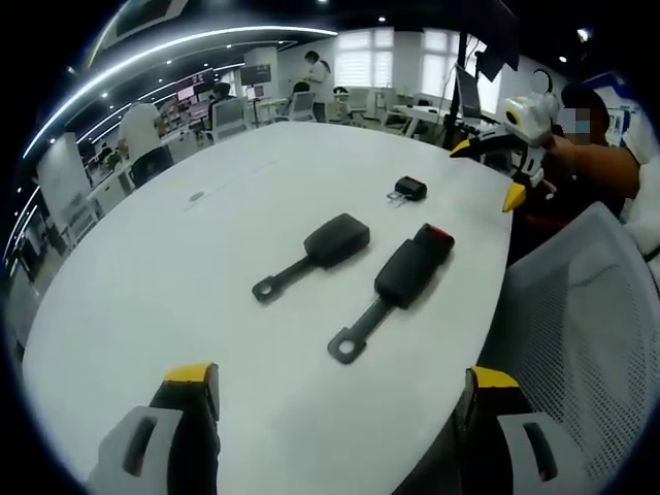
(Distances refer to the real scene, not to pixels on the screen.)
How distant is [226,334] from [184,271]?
13.9 cm

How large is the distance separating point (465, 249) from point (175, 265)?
446 millimetres

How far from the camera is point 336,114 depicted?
3128 millimetres

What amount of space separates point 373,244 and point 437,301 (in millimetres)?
114

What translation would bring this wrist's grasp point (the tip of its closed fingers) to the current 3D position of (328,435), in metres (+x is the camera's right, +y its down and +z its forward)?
(-0.013, 0.086, 0.026)

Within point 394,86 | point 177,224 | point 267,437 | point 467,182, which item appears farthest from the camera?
point 394,86

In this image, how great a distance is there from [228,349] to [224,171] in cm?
49.9

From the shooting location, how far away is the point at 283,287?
9.76 inches

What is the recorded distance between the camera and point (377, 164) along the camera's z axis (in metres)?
0.480

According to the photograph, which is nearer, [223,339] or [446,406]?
[446,406]

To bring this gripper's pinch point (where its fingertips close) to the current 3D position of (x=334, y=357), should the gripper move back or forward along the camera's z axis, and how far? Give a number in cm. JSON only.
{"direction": "forward", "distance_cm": 7.6}

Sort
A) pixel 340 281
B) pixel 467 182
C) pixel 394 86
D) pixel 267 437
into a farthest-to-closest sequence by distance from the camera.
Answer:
1. pixel 394 86
2. pixel 467 182
3. pixel 340 281
4. pixel 267 437

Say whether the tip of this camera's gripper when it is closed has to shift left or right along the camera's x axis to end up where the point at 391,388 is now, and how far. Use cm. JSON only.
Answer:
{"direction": "right", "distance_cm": 4.3}

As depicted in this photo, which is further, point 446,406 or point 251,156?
point 251,156

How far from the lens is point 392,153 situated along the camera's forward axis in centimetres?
53.9

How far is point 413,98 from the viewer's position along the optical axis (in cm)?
313.4

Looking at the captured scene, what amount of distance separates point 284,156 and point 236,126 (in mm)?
1825

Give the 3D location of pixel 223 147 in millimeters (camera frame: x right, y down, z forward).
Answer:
(-455, -449, 678)

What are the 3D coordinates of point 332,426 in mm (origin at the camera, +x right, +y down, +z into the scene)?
(-6, 138, 147)

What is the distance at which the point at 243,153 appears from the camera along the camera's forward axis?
1.939 ft

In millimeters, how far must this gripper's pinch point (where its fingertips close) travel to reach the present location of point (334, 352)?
82

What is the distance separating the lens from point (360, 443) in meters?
0.135

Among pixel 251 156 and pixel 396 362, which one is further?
pixel 251 156

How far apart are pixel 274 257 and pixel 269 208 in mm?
121

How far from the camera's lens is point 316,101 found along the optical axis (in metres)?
2.260

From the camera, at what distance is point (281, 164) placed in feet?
1.619

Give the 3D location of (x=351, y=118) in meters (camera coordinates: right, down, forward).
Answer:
(0.193, -2.507, 3.175)
